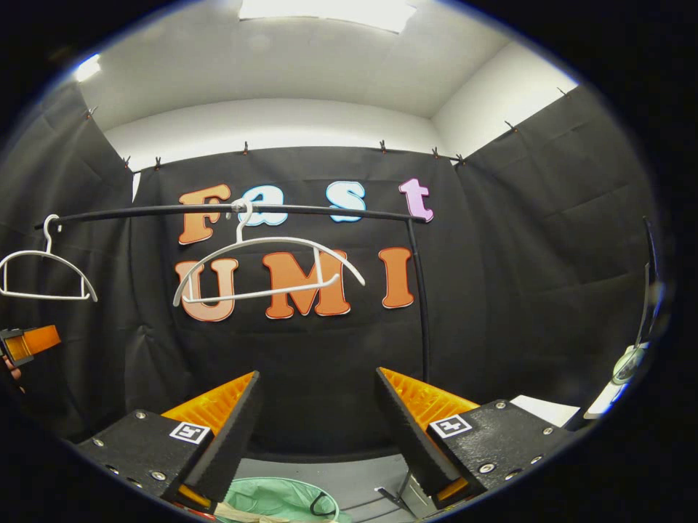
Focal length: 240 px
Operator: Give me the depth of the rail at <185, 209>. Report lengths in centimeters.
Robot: 34.4 centimeters or so.
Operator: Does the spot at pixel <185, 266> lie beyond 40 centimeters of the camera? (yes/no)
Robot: yes
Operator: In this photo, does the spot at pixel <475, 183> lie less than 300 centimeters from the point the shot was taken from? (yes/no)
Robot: yes
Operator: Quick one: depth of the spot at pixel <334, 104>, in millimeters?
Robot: Around 1877 millimeters.
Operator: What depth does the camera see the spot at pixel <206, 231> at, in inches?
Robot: Maybe 37.4 inches.
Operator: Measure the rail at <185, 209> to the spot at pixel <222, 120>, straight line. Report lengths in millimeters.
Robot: The distance is about 2002 millimeters.
